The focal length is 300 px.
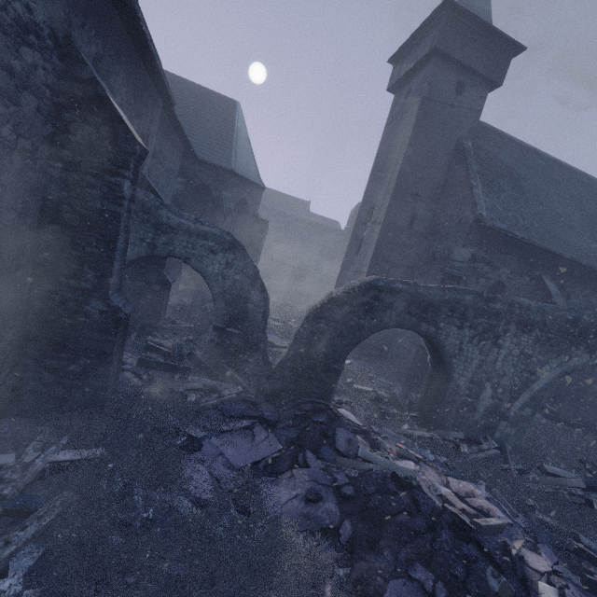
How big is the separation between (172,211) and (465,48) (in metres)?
14.1

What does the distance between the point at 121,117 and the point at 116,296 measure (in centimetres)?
287

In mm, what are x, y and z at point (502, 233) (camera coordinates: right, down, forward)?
(8103, -2577, 11867)

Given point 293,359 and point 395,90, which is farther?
point 395,90

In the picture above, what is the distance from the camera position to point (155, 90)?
314 inches

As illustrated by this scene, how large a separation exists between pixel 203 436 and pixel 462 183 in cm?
1360

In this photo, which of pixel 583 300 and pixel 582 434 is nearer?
pixel 582 434

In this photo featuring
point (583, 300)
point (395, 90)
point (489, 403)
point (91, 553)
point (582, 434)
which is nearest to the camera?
point (91, 553)

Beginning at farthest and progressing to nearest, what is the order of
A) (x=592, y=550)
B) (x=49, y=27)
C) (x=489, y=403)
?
(x=489, y=403)
(x=592, y=550)
(x=49, y=27)

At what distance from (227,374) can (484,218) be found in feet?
35.0

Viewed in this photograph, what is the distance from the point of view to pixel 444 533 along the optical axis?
14.0 ft

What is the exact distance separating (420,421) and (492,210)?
9175 millimetres

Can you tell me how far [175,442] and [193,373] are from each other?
3.03 metres

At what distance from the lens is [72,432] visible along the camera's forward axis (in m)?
4.88

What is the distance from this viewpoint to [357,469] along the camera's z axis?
5441mm

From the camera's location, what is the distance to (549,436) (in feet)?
35.0

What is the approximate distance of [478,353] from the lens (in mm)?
8094

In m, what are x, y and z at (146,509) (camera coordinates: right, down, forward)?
(-2.01, 2.80, 3.96)

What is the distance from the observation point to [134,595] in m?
3.01

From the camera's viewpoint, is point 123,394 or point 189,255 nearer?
point 123,394

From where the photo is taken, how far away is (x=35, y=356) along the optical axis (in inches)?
196

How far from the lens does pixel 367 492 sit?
191 inches

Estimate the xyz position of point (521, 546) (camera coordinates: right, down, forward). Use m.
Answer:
(3.86, 4.28, 5.16)
